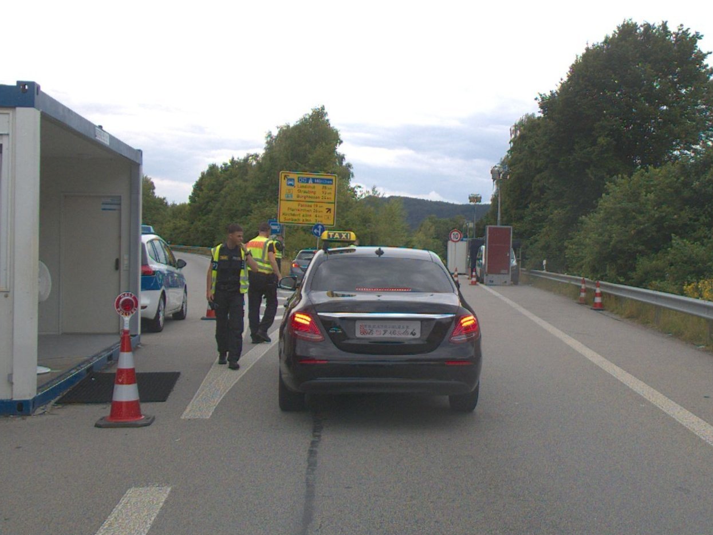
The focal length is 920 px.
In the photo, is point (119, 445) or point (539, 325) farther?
point (539, 325)

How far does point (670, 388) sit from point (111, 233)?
8.45m

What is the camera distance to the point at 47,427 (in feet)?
26.0

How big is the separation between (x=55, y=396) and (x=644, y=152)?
39861 millimetres

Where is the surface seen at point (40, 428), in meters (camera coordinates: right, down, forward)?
(-2.61, 1.26, 7.88)

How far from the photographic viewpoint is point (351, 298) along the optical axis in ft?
30.6

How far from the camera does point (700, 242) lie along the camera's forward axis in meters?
25.0

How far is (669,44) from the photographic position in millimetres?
42591

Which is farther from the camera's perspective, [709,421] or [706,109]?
[706,109]

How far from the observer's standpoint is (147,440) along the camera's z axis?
746 cm

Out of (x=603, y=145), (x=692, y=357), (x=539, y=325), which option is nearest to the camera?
(x=692, y=357)

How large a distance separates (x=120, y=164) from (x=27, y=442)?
7410mm

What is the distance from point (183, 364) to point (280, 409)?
359cm

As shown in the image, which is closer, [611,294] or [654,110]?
[611,294]

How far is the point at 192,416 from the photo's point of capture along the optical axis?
8301mm

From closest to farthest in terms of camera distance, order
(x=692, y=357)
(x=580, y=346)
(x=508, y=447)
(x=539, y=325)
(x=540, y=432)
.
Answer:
(x=508, y=447)
(x=540, y=432)
(x=692, y=357)
(x=580, y=346)
(x=539, y=325)

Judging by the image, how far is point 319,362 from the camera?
7.58 meters

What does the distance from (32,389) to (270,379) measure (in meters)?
2.93

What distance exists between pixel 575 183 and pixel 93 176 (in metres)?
34.7

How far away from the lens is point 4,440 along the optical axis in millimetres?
7395

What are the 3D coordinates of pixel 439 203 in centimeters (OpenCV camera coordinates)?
(397, -291, 4391)

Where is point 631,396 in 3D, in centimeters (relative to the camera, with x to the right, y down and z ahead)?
(290, 130, 961)

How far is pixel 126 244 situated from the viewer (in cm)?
1420
